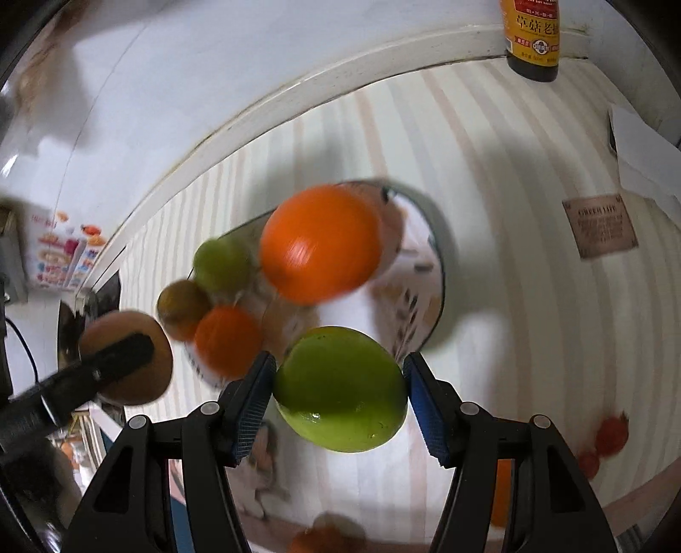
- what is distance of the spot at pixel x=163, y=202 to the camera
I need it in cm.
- 39.3 centimeters.
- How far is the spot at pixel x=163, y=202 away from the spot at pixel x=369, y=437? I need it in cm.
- 50.4 centimeters.
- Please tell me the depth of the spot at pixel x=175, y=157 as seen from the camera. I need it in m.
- 0.313 meters.
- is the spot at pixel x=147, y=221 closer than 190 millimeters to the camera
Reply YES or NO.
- NO.
